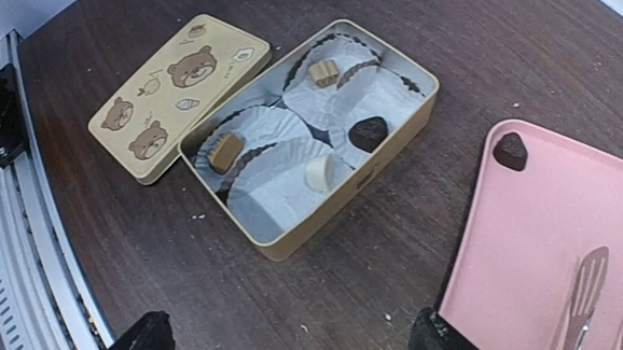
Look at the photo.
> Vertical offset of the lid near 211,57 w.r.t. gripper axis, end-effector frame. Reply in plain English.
Move 1.3 cm up.
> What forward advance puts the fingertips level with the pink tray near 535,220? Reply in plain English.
Approx. 13.6 cm.
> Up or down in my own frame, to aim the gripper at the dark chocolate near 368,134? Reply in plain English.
It's down in the gripper's frame.
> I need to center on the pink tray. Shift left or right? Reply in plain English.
It's right for the pink tray.
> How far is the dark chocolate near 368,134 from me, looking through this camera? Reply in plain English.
It's about 29.2 cm away.
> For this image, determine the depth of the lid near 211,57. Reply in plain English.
Approximately 37.5 cm.
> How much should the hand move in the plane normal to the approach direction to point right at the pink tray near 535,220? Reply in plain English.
Go 20.5 cm right and 7.5 cm down.
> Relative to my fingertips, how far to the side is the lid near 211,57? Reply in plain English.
Close to 7.8 cm left.
